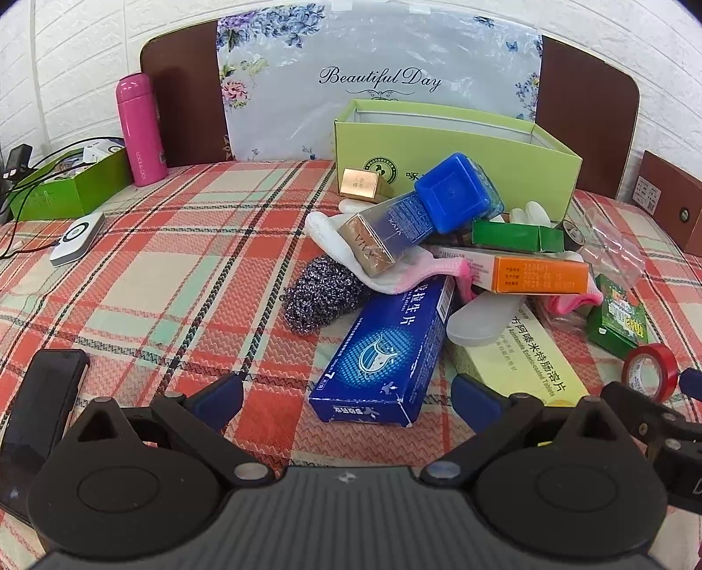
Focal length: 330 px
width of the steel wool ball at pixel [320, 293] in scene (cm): 3.7
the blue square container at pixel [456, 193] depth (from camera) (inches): 9.8
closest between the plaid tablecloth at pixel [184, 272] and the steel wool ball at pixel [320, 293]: steel wool ball
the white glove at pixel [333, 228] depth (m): 0.205
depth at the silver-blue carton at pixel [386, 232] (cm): 21.0
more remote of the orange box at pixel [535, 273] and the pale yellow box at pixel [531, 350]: pale yellow box
